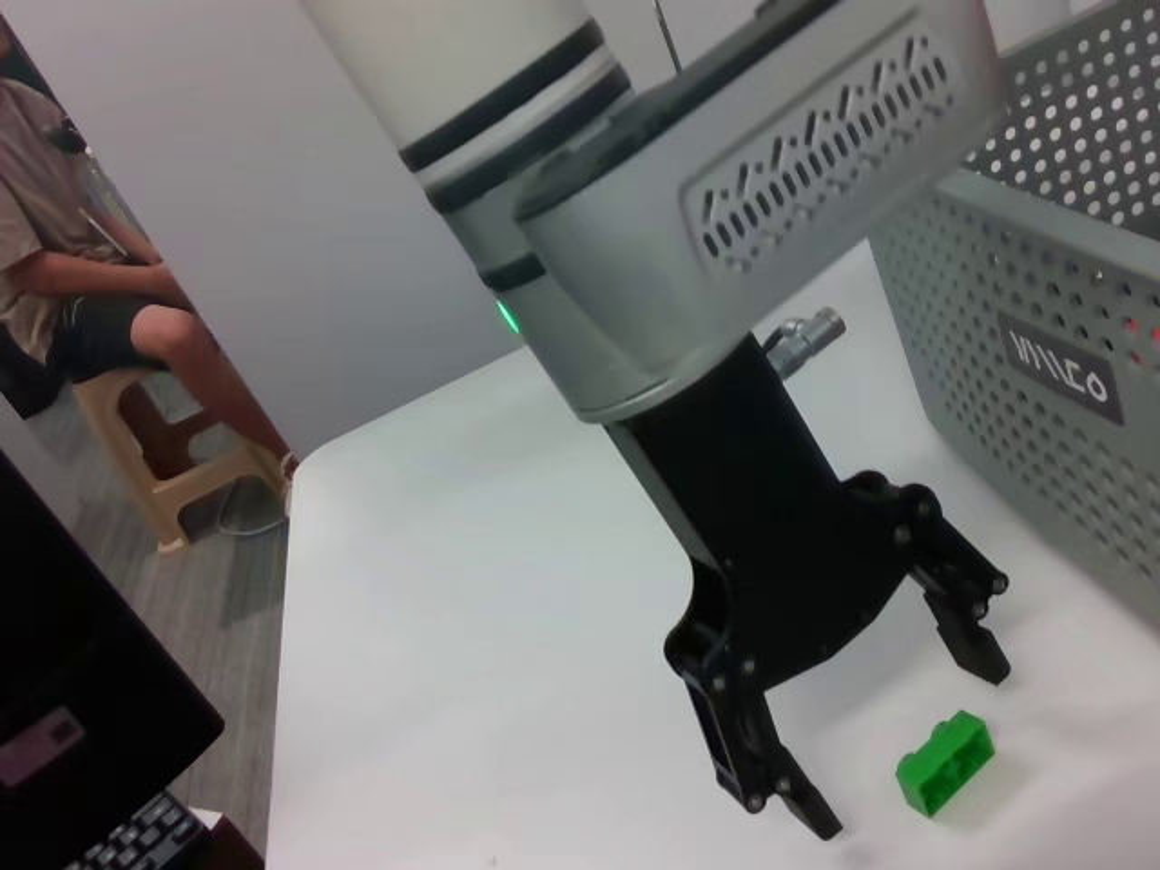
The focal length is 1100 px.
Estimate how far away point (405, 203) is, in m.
0.779
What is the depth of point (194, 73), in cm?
73.0
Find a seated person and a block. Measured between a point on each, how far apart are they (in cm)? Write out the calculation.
Seated person: pixel (91, 272), depth ≈ 215.3 cm
Block: pixel (943, 763), depth ≈ 34.1 cm
Offset in the image plane ≈ 116.0 cm
Depth offset = 215.3 − 34.1 = 181.2 cm
Total distance = √(offset in the image plane² + depth offset²) = √(116.0² + 181.2²) = 215.1 cm
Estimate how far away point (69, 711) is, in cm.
64.2
